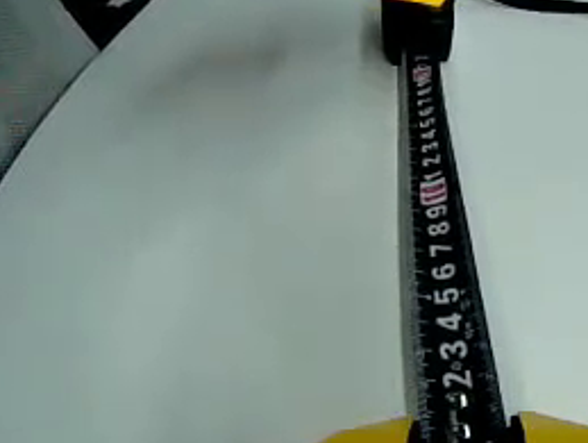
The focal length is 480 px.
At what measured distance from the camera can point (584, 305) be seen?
0.141 metres

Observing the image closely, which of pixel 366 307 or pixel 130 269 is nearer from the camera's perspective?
pixel 366 307

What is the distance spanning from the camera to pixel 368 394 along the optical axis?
14.6 centimetres

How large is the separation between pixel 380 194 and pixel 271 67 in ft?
0.505

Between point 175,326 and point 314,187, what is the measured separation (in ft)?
0.287

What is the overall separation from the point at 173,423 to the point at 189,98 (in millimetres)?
217

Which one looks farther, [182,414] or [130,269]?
[130,269]

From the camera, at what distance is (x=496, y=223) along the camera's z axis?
0.581ft

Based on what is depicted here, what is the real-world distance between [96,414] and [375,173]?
16.0 centimetres

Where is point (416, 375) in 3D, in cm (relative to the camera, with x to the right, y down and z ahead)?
(3.4, 4.6, 13.4)

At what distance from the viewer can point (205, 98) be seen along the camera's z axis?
12.10 inches

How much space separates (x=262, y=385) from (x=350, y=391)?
0.031 meters

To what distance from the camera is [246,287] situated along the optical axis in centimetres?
19.0

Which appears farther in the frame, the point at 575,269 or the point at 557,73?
the point at 557,73

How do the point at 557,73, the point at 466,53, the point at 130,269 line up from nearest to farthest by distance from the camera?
the point at 130,269 < the point at 557,73 < the point at 466,53

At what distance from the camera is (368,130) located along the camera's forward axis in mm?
239

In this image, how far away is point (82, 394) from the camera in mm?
176

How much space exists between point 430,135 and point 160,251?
135 millimetres

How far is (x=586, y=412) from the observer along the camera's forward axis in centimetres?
11.7

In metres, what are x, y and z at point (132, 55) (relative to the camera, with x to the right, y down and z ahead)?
(-0.158, -0.143, 0.410)

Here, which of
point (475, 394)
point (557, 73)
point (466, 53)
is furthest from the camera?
point (466, 53)

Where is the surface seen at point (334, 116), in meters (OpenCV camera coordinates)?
(0.021, -0.056, 0.254)

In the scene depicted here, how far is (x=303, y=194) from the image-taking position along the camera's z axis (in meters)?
0.218
